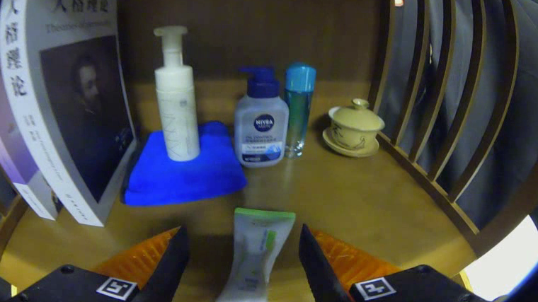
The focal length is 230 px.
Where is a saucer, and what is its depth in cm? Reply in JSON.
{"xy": [357, 153], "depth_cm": 29.6}
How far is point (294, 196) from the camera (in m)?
0.249
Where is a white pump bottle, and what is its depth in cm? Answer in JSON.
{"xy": [175, 100], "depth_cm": 24.3}
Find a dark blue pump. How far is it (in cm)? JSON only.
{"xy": [260, 122], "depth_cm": 24.9}
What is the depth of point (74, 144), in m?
0.165
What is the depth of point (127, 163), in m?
0.275
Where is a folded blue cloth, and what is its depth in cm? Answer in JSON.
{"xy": [183, 166], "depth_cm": 25.9}
